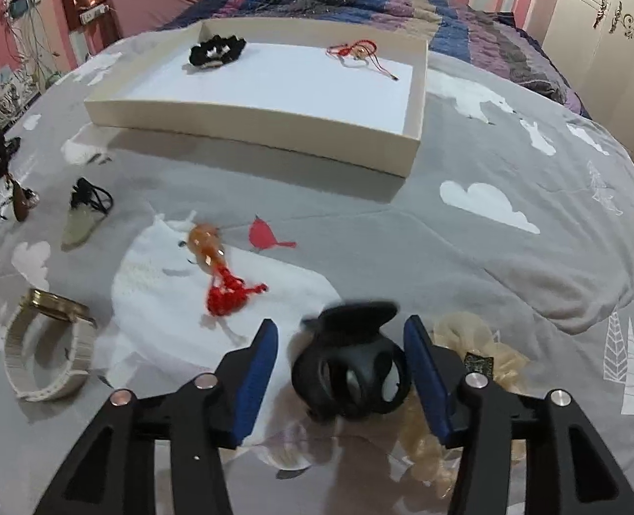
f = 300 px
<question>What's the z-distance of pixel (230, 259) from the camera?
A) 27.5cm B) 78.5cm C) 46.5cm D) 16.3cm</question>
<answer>D</answer>
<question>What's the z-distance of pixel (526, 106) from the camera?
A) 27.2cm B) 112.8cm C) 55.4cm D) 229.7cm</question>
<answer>A</answer>
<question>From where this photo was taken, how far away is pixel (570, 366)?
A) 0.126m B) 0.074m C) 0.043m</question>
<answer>A</answer>
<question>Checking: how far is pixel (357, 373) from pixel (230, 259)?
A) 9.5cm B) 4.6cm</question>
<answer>A</answer>
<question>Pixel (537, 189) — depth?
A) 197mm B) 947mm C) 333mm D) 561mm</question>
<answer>A</answer>
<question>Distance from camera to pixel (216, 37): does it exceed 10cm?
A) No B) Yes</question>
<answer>B</answer>
